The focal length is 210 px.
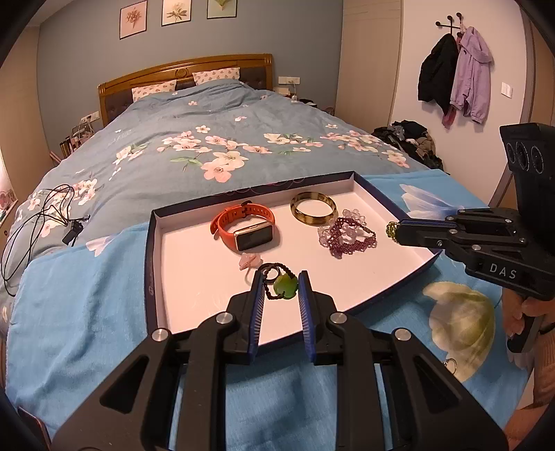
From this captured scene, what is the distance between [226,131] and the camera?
795 millimetres

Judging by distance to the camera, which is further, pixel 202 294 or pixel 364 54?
pixel 364 54

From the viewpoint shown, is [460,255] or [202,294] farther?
[202,294]

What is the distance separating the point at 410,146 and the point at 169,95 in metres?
1.956

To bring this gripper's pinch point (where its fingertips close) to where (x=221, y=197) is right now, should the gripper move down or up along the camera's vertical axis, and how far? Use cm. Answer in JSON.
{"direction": "up", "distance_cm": 6.8}

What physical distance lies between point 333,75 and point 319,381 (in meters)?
2.786

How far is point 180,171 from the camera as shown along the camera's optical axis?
44.7 centimetres

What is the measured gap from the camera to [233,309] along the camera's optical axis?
0.089 m

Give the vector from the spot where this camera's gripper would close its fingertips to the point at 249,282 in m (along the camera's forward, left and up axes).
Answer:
(0.067, 0.029, -0.022)

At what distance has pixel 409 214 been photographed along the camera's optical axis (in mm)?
290

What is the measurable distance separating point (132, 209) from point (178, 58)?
6.544 feet

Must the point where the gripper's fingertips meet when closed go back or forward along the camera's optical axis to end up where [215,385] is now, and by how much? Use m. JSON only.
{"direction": "back", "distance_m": 0.083}

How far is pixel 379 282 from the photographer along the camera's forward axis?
0.657 ft

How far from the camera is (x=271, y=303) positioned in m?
0.183

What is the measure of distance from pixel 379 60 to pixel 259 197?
7.166 feet

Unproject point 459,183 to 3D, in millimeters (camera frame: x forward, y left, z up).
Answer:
(401, -465, 104)

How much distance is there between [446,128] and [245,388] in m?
1.854

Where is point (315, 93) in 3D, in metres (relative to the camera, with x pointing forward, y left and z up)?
(2.175, -0.416, 1.539)

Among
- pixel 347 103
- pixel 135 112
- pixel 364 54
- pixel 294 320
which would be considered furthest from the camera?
pixel 347 103

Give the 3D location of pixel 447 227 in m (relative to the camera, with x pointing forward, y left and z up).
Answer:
(0.125, -0.126, -0.003)

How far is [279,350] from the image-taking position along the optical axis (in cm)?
15.0

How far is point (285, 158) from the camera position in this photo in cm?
57.3

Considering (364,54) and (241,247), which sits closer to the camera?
(241,247)

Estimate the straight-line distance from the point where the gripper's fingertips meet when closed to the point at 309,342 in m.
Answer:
0.060

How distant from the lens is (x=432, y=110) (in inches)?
46.96

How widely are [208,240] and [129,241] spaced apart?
4.37 inches

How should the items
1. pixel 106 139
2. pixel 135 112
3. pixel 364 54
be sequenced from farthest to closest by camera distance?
pixel 364 54, pixel 135 112, pixel 106 139
